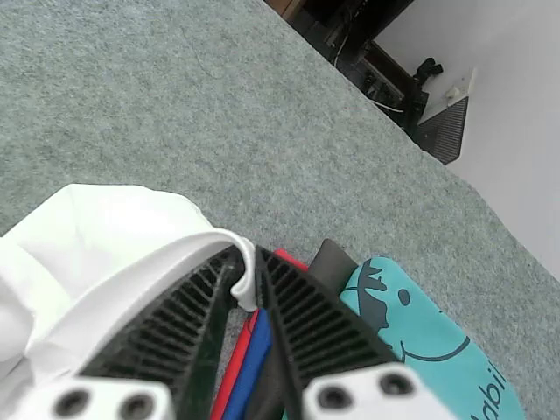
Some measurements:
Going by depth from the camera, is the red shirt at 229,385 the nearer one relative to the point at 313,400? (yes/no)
no

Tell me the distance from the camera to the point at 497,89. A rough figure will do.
113 cm

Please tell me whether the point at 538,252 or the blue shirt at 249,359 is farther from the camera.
the point at 538,252

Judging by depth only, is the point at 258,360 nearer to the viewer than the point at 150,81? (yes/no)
yes

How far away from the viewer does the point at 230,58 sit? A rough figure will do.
33 cm

